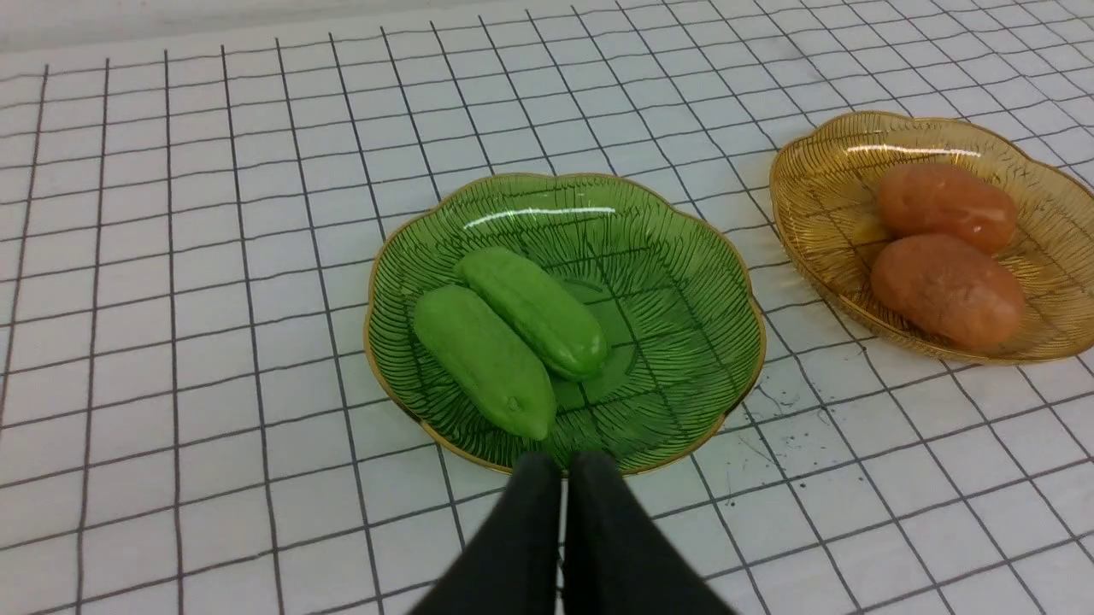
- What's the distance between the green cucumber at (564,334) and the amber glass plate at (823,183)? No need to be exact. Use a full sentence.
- Between the green cucumber at (564,334) and the amber glass plate at (823,183), the distance is 283 millimeters.
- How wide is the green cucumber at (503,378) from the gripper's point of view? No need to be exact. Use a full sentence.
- Edge to edge, the green cucumber at (503,378) spans 45 millimeters.
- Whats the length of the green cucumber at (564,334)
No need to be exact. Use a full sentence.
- The estimated length of the green cucumber at (564,334) is 112 millimeters.
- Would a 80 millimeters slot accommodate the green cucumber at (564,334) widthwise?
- yes
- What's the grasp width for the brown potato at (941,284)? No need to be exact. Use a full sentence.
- Side to side, the width of the brown potato at (941,284) is about 62 millimeters.
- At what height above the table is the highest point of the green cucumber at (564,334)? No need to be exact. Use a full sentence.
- Measured up from the table, the highest point of the green cucumber at (564,334) is at 48 millimeters.
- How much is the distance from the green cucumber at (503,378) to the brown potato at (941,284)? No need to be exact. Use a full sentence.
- The actual distance between the green cucumber at (503,378) and the brown potato at (941,284) is close to 289 millimeters.
